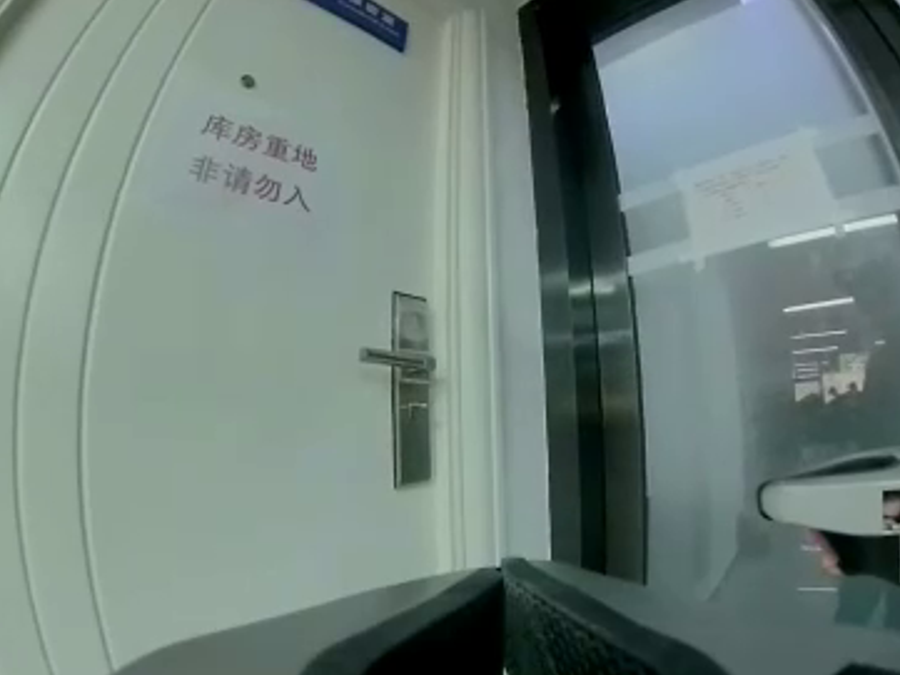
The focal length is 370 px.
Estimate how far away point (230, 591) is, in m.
0.38
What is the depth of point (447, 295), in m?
0.69
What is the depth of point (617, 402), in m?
0.92
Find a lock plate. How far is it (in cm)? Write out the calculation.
Position in the image: (407, 397)
Opposite edges: (412, 297), (412, 484)
Apparent size = 484 − 297 = 187 px
True size ≈ 33.3 cm
Depth = focal length × true size ÷ apparent size = 370 × 33.3 ÷ 187 = 65.9 cm
